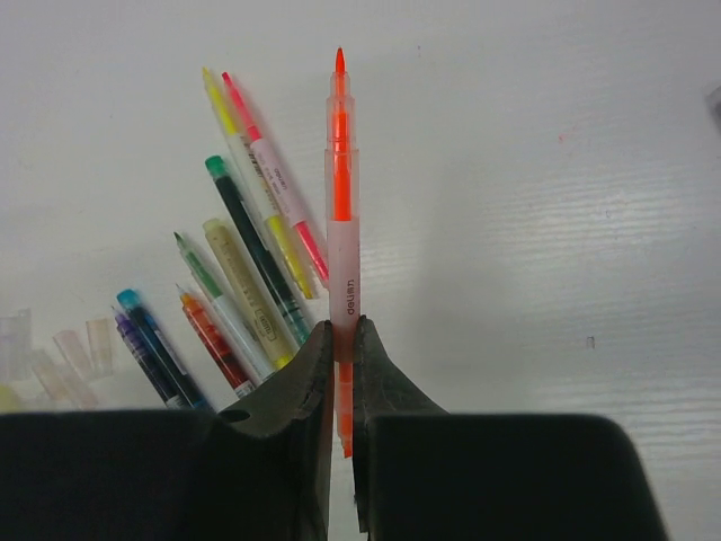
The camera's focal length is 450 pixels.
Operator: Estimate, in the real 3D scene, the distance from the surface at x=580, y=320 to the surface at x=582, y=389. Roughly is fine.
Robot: Close to 3 centimeters.
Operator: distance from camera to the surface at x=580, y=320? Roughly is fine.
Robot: That's 19 centimeters.
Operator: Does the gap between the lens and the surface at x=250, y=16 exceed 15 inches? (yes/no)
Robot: no
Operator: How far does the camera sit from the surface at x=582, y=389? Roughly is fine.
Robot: It's roughly 19 centimeters from the lens.
